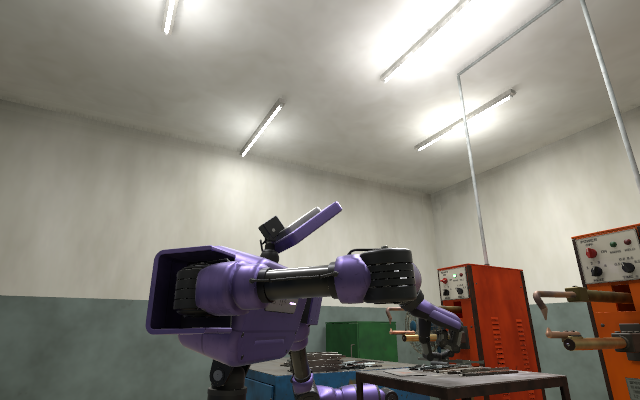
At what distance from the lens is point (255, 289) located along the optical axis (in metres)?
0.859

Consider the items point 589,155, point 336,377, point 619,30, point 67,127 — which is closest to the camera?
point 336,377

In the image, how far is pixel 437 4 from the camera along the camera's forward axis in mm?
2414

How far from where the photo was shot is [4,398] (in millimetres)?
2831

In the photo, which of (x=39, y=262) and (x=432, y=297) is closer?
(x=39, y=262)

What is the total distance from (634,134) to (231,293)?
4246 mm

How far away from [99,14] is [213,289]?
2511 mm

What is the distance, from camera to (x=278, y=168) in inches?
181.51

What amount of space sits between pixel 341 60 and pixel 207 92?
1.256 meters

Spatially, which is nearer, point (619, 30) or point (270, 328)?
point (270, 328)

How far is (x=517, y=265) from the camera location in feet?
14.235

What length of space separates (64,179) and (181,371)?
2.116m

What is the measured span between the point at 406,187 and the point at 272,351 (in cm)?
456.0

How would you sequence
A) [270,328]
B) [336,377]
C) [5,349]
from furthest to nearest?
[5,349], [336,377], [270,328]

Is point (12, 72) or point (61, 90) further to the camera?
point (61, 90)

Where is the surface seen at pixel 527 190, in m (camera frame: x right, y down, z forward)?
(2.474, -0.113, 4.377)

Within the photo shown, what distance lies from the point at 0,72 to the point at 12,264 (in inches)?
63.16

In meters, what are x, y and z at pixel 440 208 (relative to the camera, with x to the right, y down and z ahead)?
(1.826, 0.129, 5.563)

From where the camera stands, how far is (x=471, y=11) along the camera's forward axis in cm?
246.8

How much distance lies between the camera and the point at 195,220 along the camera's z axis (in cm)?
392.8

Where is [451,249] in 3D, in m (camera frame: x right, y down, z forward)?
(1.881, 0.708, 5.251)

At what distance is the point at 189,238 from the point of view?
384.4cm

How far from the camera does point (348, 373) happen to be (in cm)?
212.5
